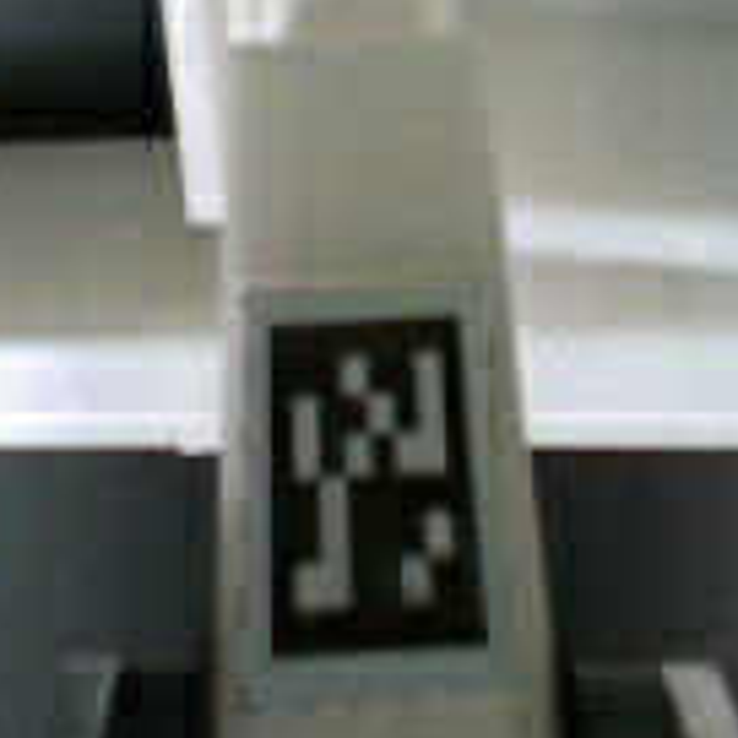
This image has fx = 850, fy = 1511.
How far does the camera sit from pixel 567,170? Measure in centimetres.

13.7 centimetres

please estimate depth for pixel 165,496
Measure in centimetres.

24.0 centimetres

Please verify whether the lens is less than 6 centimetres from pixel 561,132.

no

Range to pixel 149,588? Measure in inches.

10.5 inches

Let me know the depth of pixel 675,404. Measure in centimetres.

15.6 centimetres

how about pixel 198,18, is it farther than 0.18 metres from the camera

no

